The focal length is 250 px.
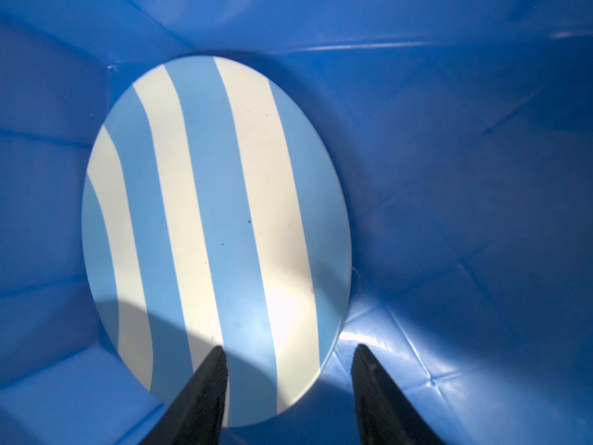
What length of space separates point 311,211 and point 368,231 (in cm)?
2.9

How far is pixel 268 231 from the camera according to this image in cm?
13.3

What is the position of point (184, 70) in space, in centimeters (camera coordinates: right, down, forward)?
(-6.5, -8.2, 14.0)

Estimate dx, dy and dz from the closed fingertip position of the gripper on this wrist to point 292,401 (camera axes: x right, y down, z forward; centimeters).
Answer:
(0.2, 3.8, 3.5)

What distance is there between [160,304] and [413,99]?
18.4 centimetres

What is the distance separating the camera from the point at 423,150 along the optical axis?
0.110 meters

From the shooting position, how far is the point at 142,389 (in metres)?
0.179

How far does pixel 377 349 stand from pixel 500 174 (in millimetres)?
89

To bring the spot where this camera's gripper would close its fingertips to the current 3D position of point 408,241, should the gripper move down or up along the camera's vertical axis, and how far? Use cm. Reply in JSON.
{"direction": "up", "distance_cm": 4.0}

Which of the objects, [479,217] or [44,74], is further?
[44,74]

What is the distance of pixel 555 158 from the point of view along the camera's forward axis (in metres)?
0.094

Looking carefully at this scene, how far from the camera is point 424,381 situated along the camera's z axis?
0.384 ft

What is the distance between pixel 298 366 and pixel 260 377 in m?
0.025

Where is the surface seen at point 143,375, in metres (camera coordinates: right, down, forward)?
(-0.107, 0.100, 0.173)

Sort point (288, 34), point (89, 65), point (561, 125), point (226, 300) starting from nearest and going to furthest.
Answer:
point (561, 125), point (288, 34), point (226, 300), point (89, 65)

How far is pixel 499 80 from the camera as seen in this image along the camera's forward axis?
0.322 feet

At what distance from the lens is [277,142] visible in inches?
4.98

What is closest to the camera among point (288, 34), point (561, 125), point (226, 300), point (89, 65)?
point (561, 125)

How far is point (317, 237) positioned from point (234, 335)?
2.90 inches

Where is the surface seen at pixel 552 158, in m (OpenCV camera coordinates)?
(0.094, -0.022, 0.094)

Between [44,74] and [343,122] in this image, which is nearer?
[343,122]

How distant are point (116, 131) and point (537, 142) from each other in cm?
23.0

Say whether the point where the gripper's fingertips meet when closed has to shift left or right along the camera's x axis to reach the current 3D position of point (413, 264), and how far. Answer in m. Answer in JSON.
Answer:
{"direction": "right", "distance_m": 0.057}

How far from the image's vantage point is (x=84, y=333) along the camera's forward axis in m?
0.200

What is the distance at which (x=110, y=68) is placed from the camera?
0.182m

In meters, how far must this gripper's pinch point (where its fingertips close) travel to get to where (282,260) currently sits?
0.047

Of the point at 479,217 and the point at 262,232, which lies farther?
the point at 262,232
